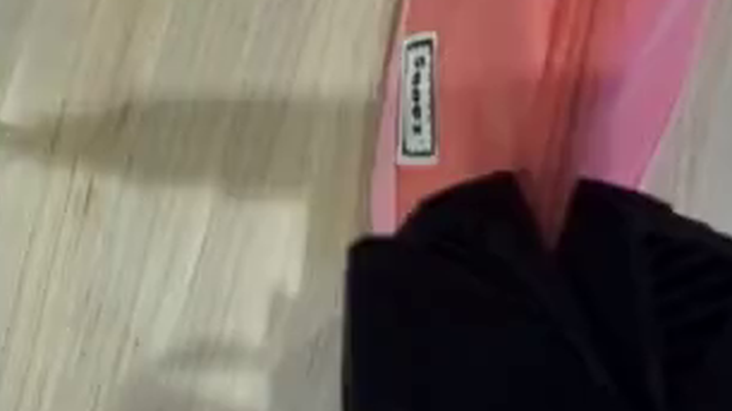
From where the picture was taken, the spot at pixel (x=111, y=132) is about 285 millimeters away.
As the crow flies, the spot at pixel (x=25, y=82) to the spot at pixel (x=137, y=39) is 40 millimeters.
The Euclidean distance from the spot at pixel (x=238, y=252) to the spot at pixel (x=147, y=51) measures 74 millimeters.
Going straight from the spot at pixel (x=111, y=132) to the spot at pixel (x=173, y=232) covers 39 millimeters.
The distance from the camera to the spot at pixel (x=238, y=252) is 287 millimeters.
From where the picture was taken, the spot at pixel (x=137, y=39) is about 285 millimeters away.
